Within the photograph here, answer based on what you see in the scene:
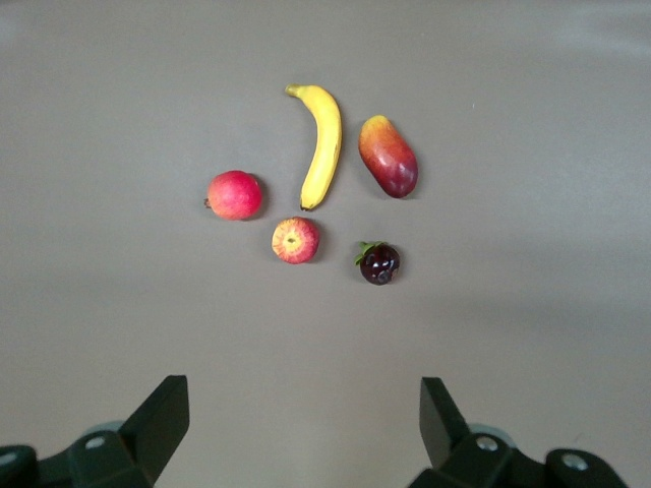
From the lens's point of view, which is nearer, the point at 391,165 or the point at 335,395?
the point at 391,165

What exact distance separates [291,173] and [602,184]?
17.92 inches

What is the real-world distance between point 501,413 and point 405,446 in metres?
0.163

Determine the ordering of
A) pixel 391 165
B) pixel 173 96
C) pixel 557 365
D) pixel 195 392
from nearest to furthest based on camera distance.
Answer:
1. pixel 391 165
2. pixel 557 365
3. pixel 173 96
4. pixel 195 392

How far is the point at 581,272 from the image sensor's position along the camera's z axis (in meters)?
0.574

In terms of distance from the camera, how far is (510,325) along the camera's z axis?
597 mm

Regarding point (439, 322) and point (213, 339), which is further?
point (213, 339)

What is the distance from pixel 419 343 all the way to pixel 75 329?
1.995 ft

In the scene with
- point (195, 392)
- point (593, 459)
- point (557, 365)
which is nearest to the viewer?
point (593, 459)

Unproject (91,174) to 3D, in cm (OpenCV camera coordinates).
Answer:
(-40.8, -12.7, 67.1)

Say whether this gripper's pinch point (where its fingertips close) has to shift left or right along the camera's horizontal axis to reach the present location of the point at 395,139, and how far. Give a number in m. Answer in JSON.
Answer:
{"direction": "right", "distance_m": 0.103}

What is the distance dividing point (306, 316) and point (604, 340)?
0.450 meters

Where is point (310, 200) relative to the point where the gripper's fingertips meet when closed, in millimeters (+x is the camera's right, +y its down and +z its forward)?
(-17, -133, 426)

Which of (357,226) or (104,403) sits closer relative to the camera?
(357,226)

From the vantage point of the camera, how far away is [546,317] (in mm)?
588

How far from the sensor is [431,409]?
0.133m

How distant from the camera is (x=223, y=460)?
693 millimetres

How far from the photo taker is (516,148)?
57.0 centimetres

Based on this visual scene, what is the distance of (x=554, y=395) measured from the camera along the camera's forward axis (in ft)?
1.963

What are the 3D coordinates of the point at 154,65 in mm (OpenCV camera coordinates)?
(-284, -297, 636)

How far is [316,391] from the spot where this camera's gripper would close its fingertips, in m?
0.521

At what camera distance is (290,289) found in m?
0.642

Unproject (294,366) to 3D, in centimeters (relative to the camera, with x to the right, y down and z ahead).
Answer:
(-5.7, 19.7, 65.5)

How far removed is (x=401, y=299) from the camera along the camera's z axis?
61.8cm

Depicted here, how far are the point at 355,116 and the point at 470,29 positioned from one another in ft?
0.663

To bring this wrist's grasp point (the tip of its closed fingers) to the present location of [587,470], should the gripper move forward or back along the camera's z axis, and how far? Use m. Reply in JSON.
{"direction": "back", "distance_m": 0.072}

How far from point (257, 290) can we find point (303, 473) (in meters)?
0.327
